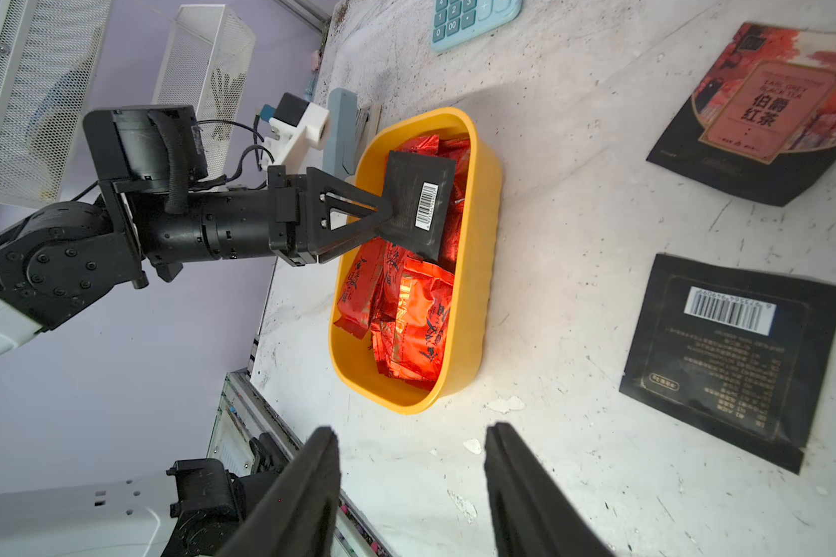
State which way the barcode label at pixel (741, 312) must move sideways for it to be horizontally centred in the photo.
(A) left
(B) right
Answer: A
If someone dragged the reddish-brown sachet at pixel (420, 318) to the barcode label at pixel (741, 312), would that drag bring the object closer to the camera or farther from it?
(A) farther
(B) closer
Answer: B
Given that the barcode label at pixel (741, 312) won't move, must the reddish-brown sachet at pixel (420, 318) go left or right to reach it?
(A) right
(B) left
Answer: A
